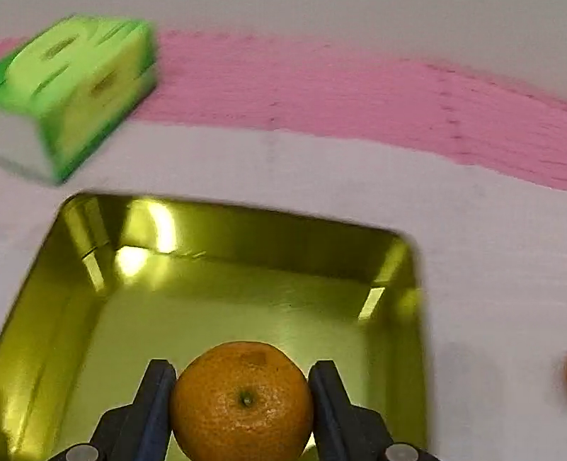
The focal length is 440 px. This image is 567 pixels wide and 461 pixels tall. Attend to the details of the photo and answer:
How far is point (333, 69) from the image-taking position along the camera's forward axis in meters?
0.383

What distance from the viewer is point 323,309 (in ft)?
0.751

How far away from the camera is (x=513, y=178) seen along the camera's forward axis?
1.051 ft

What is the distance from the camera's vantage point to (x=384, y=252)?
0.704 ft

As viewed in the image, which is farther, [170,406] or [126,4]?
[126,4]

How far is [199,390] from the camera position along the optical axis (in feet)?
0.335

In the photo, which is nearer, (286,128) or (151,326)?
(151,326)

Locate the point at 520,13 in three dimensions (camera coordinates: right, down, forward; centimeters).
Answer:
(24.2, -21.9, 35.3)

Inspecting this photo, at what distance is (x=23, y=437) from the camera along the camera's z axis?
162mm

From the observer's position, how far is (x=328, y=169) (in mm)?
299

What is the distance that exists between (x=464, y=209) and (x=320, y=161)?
108 millimetres

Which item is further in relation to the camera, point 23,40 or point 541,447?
point 23,40

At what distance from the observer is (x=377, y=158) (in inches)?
12.26

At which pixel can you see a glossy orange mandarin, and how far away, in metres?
[243, 408], 0.098 metres

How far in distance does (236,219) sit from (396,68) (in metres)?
0.276

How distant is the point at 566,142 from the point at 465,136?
0.135 meters

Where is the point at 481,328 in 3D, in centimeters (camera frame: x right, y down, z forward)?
(11.7, 5.5, 23.3)

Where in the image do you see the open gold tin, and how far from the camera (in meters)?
(386, 276), 0.226 meters
